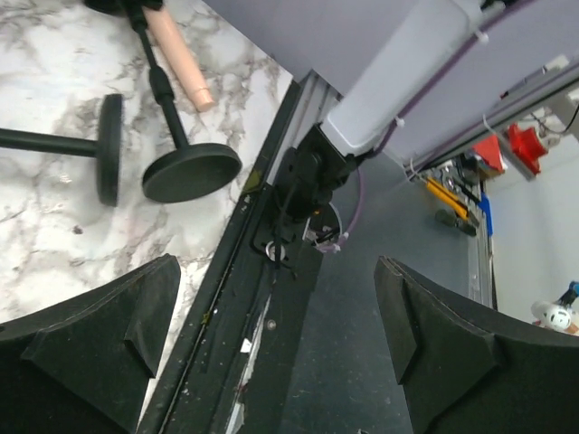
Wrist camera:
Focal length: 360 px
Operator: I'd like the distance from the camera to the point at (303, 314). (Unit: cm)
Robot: about 47.9 cm
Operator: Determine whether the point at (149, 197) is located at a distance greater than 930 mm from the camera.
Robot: no
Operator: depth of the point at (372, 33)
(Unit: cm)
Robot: about 60.8 cm
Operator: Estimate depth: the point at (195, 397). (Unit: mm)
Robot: about 364 mm
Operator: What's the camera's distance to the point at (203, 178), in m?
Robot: about 0.396 m
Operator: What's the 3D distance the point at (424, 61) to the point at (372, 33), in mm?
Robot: about 341 mm
